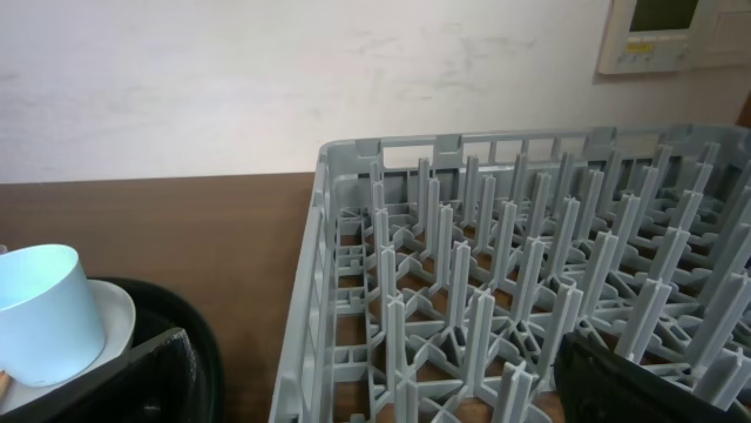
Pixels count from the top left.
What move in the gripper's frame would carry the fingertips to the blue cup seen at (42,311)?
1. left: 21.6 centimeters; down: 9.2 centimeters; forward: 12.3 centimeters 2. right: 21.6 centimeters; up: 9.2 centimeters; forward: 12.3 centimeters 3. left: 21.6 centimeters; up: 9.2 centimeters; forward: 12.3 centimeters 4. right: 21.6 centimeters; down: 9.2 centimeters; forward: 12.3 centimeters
1. left: 21.6 centimeters; down: 9.2 centimeters; forward: 12.3 centimeters
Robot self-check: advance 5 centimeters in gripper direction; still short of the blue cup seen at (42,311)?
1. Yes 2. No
1. Yes
